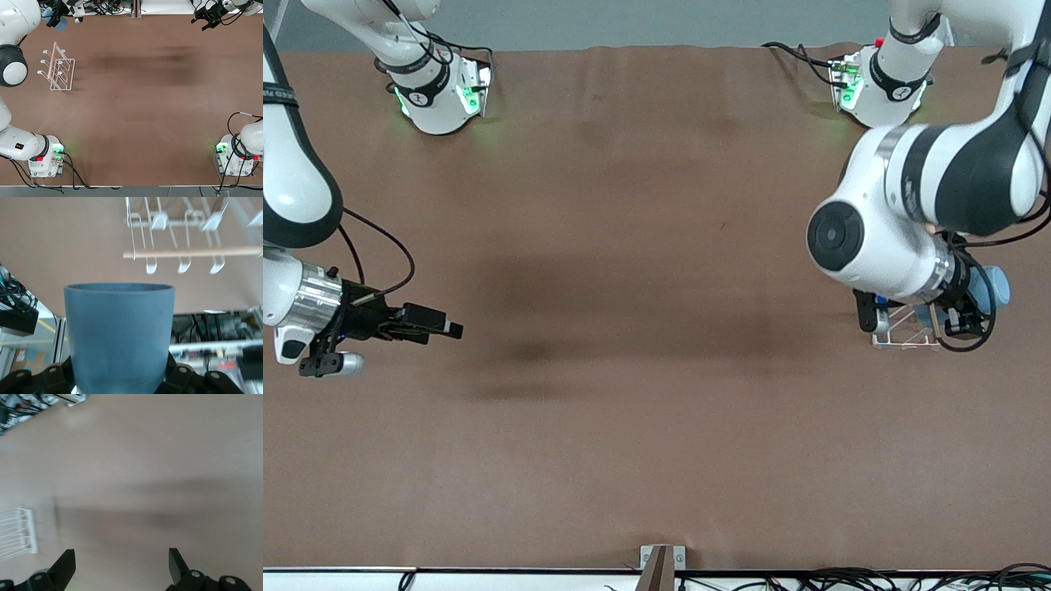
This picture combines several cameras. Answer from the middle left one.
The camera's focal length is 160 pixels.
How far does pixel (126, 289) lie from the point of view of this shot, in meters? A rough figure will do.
0.15 meters
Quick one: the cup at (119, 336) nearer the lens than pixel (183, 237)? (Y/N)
Y
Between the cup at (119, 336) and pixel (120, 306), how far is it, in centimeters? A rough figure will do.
2 centimeters
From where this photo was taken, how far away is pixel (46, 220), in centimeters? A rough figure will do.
38 centimeters
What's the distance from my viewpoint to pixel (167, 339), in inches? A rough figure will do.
4 inches
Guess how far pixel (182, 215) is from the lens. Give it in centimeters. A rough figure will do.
39 centimeters
